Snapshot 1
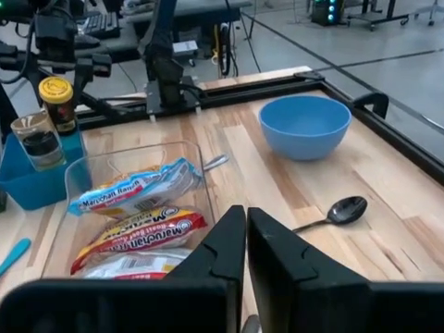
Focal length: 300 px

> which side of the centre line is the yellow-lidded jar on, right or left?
left
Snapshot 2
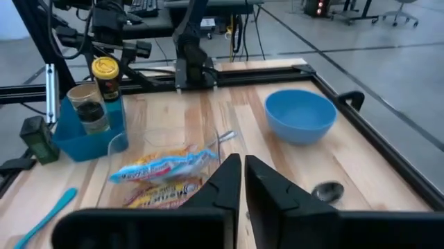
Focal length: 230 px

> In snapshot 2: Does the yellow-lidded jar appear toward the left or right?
left
